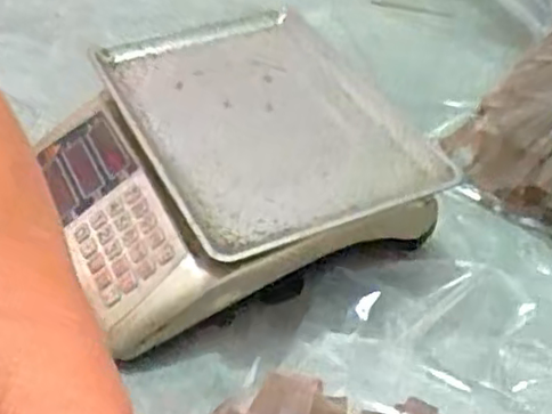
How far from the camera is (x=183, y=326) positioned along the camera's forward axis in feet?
2.155

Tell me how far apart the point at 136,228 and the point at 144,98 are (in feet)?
0.490

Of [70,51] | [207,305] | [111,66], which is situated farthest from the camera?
[70,51]

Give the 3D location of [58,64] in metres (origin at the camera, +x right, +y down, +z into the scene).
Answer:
(-0.288, -0.189, 1.000)

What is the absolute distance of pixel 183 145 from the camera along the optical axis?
720mm

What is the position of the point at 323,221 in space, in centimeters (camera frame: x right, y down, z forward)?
(3.9, 1.2, 63.5)

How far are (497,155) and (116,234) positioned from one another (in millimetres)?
410

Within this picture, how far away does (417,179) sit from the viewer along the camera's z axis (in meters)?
0.669

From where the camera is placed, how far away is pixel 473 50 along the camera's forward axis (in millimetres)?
1109

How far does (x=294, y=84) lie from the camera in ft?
2.558

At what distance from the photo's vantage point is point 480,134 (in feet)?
2.675

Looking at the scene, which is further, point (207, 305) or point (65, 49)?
point (65, 49)

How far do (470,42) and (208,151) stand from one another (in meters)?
0.560

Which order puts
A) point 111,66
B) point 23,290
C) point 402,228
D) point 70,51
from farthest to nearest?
1. point 70,51
2. point 111,66
3. point 402,228
4. point 23,290

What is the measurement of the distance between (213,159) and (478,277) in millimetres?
260

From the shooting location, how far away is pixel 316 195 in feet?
2.143

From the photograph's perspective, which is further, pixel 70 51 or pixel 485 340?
pixel 70 51

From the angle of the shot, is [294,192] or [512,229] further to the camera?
[512,229]

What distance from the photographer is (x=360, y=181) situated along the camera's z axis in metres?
0.663

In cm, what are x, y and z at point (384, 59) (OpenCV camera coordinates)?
(16.2, -21.9, 112.6)

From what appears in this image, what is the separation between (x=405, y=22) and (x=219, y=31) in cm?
38.9

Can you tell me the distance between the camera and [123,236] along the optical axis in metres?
0.690

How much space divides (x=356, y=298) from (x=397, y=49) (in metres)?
0.568
